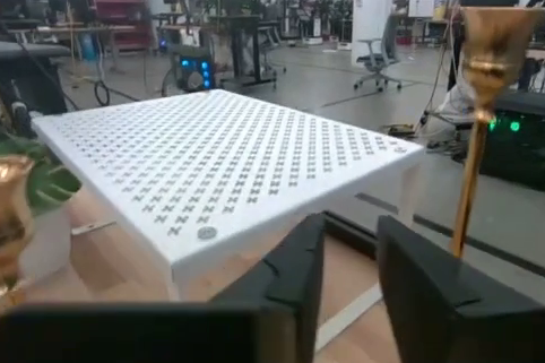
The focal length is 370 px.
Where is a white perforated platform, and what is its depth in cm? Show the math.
Pixel: (206, 164)
Opposite edges: (103, 200), (422, 149)
Size in the image = sqrt((422 - 103)^2 + (200 - 149)^2) = 323 px
True size ≈ 22.7 cm
Distance = focal length * true size / size in the image = 370 * 22.7 / 323 = 26.0 cm
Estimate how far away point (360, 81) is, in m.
4.88
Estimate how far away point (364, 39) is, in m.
4.84
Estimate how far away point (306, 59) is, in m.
5.72
